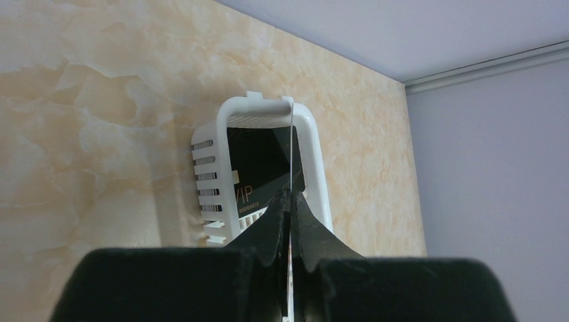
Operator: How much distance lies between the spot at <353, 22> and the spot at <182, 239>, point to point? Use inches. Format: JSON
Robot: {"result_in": 11.2}
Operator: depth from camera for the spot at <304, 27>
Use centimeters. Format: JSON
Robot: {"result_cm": 30.9}
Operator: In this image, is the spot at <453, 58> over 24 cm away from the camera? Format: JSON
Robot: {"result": true}
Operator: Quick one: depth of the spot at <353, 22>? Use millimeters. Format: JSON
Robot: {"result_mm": 322}
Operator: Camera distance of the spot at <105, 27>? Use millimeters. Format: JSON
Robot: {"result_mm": 154}
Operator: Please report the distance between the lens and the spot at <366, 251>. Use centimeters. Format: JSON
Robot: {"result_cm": 39.8}
